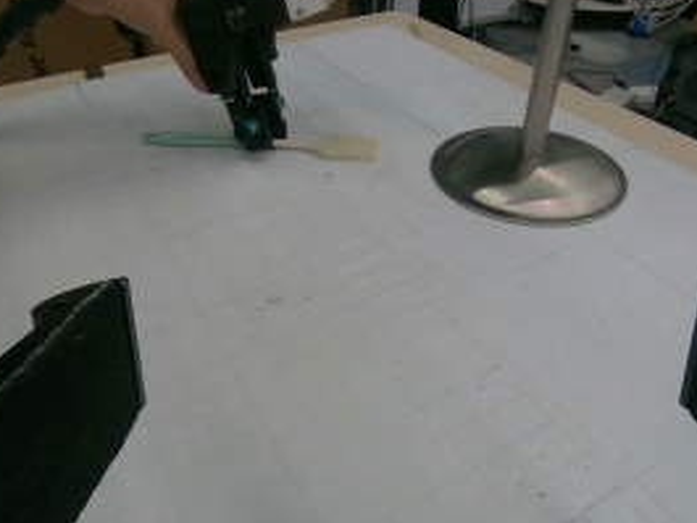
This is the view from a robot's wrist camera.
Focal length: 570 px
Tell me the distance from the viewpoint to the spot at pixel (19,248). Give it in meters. Roughly 0.378m from the viewpoint.
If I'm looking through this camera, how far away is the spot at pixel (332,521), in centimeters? Somewhere near 22.7cm.
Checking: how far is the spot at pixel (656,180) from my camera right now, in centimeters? Maybe 43.1cm.
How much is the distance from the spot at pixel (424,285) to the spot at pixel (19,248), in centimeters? About 26.7cm.
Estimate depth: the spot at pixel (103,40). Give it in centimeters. Roughly 183.8cm from the viewpoint.
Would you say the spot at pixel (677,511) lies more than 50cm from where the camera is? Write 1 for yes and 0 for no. 0
